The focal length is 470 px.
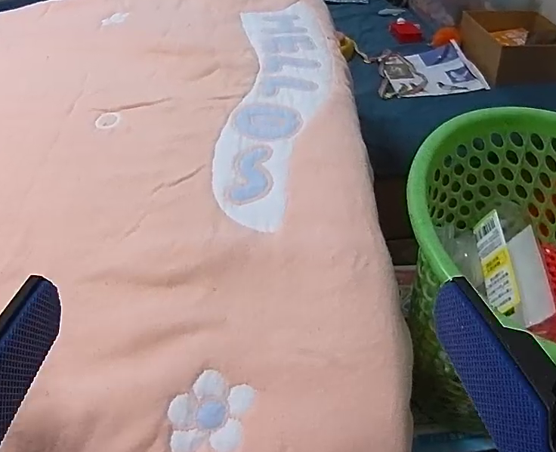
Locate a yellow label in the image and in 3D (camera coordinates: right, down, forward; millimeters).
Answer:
(501, 252), at (191, 29, 367)

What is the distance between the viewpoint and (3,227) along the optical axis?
301mm

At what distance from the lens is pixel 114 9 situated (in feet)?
1.960

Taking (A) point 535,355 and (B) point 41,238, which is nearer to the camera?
(A) point 535,355

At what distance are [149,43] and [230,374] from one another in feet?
1.365

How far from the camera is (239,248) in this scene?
0.291 meters

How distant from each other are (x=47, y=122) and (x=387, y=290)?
0.339 m

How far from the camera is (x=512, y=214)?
39.5 centimetres

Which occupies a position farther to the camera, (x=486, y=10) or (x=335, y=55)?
(x=486, y=10)

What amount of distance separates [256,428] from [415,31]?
1.159 meters

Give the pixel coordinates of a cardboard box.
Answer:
(514,44)

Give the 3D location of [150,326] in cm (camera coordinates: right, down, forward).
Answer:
(-7.0, 5.8, 25.1)

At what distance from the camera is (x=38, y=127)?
391mm

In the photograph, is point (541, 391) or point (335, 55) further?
point (335, 55)

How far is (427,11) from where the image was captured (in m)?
1.171

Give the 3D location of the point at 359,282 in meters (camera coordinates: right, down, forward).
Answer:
(0.048, 0.034, 0.269)

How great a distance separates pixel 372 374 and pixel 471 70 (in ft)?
3.168

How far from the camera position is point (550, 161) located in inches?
16.18

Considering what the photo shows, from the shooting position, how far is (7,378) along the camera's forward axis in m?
0.080
